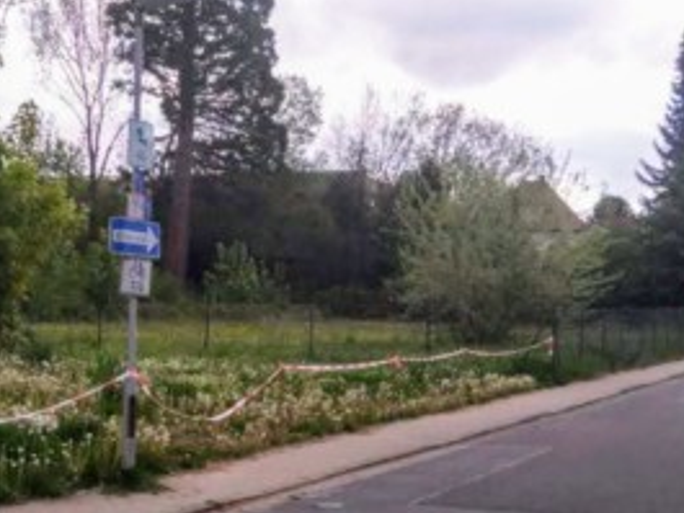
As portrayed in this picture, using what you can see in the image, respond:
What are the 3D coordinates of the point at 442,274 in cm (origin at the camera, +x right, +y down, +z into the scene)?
(256, 46, 3801)

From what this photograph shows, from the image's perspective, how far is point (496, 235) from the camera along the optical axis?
3842 cm

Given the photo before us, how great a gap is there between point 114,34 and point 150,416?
43439 mm

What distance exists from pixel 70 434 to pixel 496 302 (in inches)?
945

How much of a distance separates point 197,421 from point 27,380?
2.79 metres

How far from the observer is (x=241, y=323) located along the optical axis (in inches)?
1851

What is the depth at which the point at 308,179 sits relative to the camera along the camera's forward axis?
69848 mm

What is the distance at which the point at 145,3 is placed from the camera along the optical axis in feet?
49.0

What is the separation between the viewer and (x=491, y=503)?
14.0 meters

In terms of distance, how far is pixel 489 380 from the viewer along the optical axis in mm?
27971

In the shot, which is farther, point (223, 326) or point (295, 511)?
point (223, 326)

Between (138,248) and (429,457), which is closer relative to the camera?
(138,248)

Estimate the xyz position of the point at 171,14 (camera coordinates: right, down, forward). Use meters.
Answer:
(-6.57, -9.37, 56.01)

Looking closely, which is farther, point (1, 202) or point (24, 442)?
point (1, 202)

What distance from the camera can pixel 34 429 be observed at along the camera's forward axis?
14.4m

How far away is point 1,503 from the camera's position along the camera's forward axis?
1239 centimetres

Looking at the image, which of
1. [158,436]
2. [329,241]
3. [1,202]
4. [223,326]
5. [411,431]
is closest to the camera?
[158,436]

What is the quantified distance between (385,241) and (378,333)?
24.1 meters

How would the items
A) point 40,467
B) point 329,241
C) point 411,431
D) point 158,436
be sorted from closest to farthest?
point 40,467 → point 158,436 → point 411,431 → point 329,241

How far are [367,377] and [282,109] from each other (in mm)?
40711

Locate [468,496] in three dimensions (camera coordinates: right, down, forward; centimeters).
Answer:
(123, 235, 1450)

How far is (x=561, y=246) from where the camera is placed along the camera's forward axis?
38749 millimetres

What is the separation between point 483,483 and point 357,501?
6.67 feet
